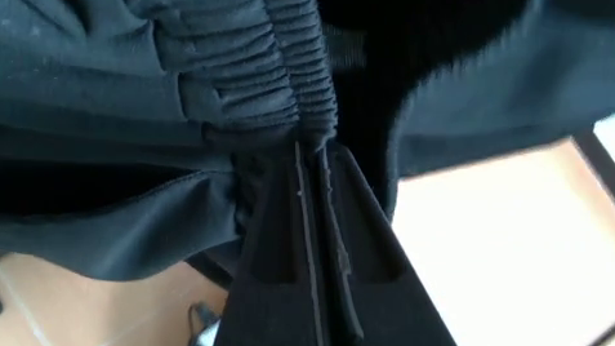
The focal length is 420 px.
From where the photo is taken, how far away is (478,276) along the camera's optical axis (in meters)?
1.283

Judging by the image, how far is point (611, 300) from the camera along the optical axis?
1.366m

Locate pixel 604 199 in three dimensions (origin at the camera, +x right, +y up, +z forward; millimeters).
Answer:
(976, -88, 1446)

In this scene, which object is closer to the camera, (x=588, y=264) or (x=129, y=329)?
(x=129, y=329)

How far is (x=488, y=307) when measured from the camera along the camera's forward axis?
1264 mm

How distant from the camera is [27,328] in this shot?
0.995 metres

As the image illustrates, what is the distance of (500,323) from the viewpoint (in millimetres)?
1263

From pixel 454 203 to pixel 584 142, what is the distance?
51.3 cm

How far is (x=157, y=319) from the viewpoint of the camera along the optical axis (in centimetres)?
106.6

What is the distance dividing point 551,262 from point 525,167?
30.7 cm

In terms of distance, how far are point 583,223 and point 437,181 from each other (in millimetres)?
505

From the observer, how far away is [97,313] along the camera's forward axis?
1.039 metres

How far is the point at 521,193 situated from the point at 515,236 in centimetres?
14.6

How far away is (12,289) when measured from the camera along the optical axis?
1008 millimetres

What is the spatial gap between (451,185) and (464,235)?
158 mm

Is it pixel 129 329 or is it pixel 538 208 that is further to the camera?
pixel 538 208

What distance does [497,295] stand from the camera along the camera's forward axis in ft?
4.202

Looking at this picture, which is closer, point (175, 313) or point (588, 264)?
point (175, 313)

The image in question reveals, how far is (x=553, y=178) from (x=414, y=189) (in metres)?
0.487

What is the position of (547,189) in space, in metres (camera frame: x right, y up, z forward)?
(0.773, -0.053, 1.407)

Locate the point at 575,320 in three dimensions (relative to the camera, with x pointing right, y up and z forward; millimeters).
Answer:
(811, -449, 1320)
